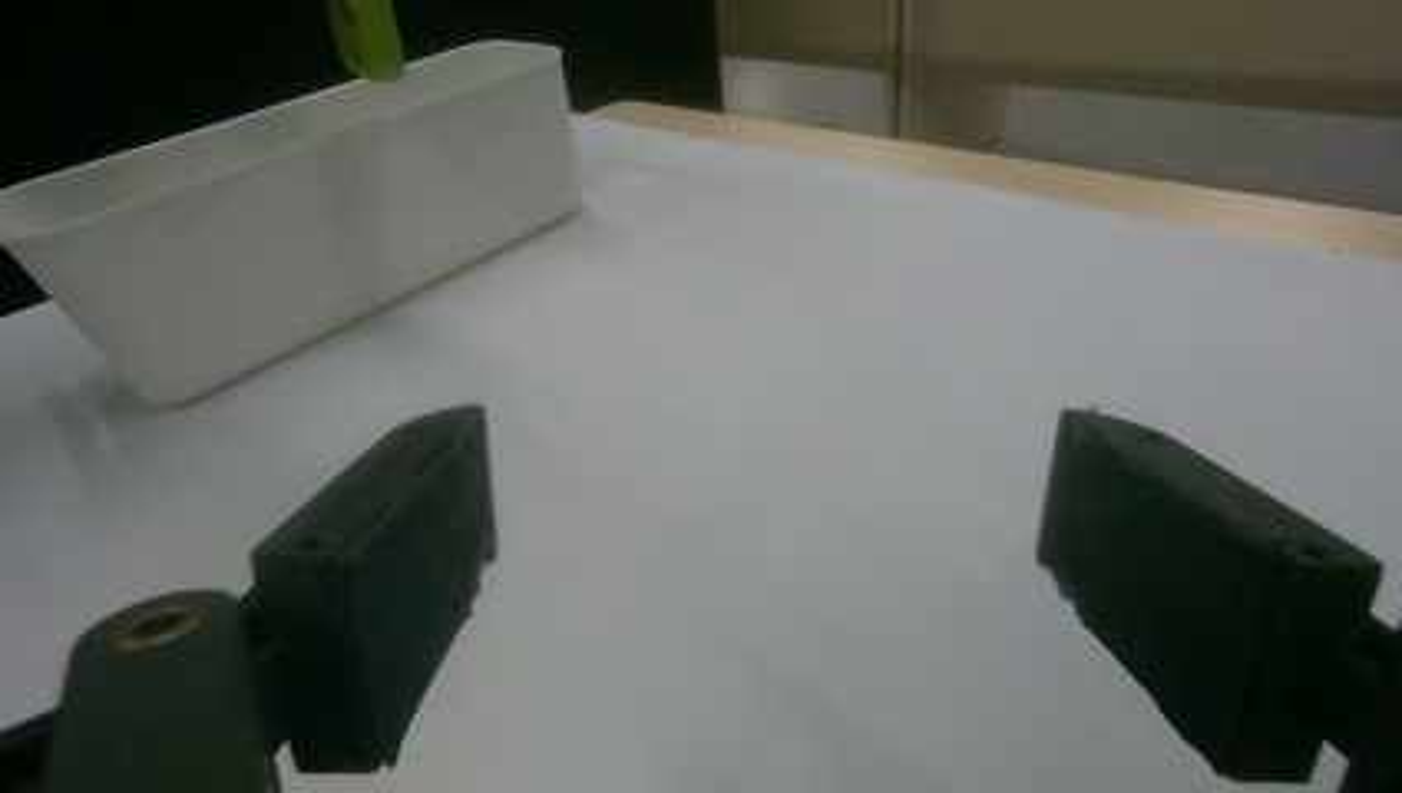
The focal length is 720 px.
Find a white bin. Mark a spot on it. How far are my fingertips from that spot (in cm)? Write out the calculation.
Where the fingertips would meet: at (757, 437), depth ≈ 11.2 cm
White bin: at (219, 239), depth ≈ 32.5 cm
Forward = object depth - fingertip depth = 32.5 - 11.2 = 21.3 cm
Right of the fingertips ≈ -22.8 cm
Down from the fingertips ≈ -7.8 cm
Total distance = √(forward² + right² + down²) = √(21.3² + (-22.8)² + (-7.8)²) = 32.2 cm
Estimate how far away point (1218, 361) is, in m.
0.27
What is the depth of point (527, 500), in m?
0.26
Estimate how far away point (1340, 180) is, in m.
1.73
